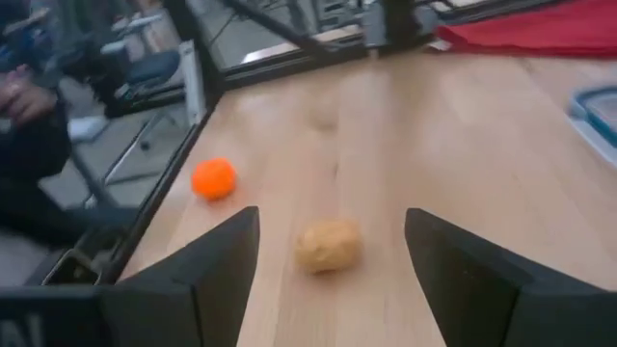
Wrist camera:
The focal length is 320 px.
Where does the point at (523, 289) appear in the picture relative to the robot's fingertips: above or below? Below
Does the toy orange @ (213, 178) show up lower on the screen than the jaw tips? No
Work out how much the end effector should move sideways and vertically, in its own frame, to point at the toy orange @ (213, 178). Left 4.7 inches / down 3.1 inches
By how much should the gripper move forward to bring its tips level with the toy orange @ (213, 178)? Approx. 9.5 inches
